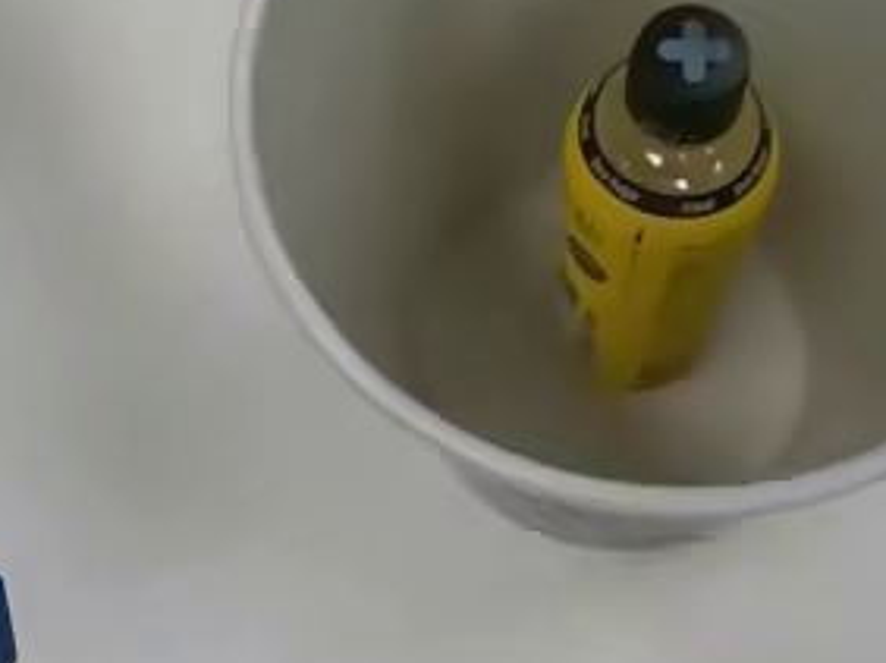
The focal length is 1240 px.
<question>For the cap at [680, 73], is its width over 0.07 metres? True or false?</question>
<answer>False.</answer>
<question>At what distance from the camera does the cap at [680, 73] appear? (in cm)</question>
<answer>Around 31.0 centimetres.</answer>
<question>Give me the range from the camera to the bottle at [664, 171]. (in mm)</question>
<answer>Around 334 millimetres.</answer>
